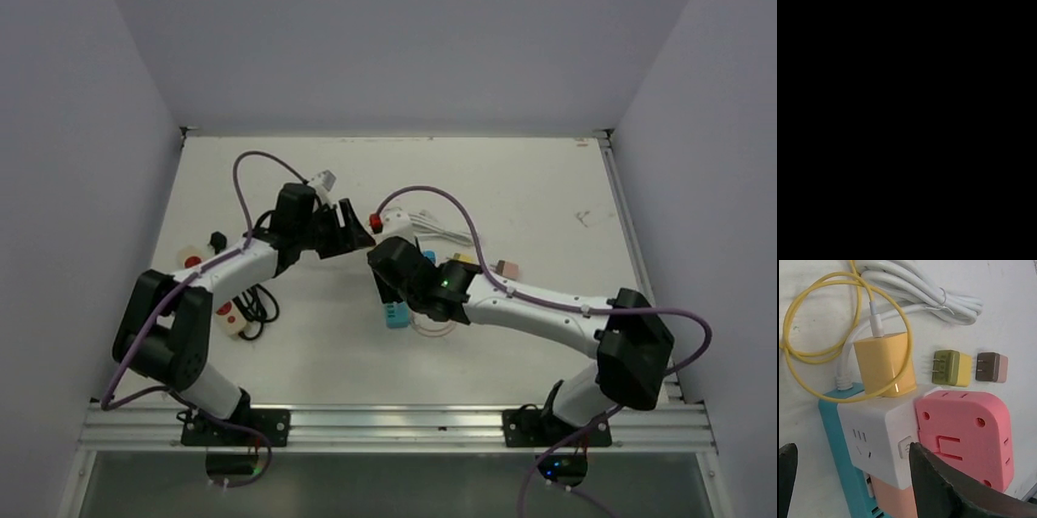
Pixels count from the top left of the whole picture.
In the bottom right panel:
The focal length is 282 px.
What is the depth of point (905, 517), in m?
0.216
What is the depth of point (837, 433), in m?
0.234
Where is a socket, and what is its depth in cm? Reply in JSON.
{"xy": [868, 436], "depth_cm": 19.1}
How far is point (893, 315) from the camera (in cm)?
28.0
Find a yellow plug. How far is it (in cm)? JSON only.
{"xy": [884, 364], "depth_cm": 18.9}
